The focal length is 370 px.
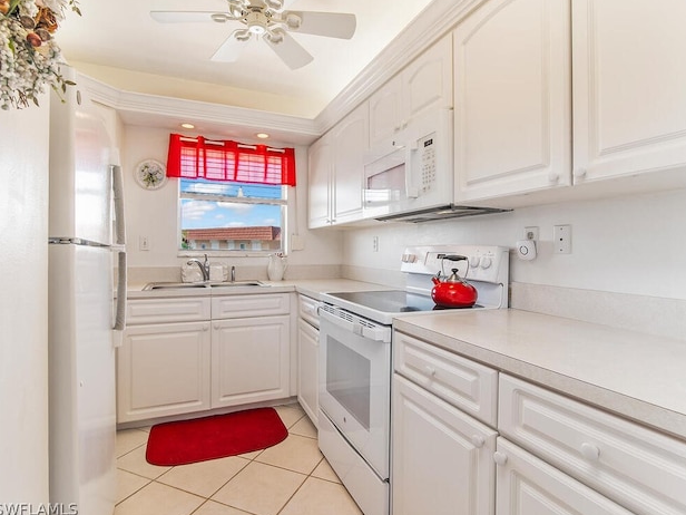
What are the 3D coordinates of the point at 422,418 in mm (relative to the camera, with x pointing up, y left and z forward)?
(-545, -270, 1258)

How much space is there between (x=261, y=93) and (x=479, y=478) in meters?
3.08

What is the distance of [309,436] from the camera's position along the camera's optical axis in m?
2.32

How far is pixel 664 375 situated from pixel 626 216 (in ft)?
2.16

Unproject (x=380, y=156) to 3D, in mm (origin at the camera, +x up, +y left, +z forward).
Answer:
(562, -208, 2050)

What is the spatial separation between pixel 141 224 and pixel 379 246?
1840 mm

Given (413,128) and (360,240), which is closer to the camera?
(413,128)

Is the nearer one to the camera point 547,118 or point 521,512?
point 521,512

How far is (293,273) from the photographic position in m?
3.30

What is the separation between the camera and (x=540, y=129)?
1.20 metres

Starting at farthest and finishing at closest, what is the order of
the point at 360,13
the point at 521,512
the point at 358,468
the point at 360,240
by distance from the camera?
the point at 360,240 → the point at 360,13 → the point at 358,468 → the point at 521,512

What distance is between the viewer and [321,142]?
304 cm

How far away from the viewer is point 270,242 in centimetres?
332

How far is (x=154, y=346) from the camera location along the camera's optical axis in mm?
2382

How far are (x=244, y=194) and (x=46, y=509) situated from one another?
8.51 feet

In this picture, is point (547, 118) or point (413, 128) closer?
point (547, 118)

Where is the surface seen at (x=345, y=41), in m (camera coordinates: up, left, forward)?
(1.36, -0.02, 2.31)

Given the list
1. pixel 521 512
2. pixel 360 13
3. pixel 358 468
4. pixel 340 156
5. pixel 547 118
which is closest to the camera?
pixel 521 512

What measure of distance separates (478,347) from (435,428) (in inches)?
13.8

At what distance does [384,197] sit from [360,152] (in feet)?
1.56

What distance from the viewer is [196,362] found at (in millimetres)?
2477

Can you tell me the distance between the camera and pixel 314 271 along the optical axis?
3.37 metres

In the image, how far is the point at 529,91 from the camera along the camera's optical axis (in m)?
1.23
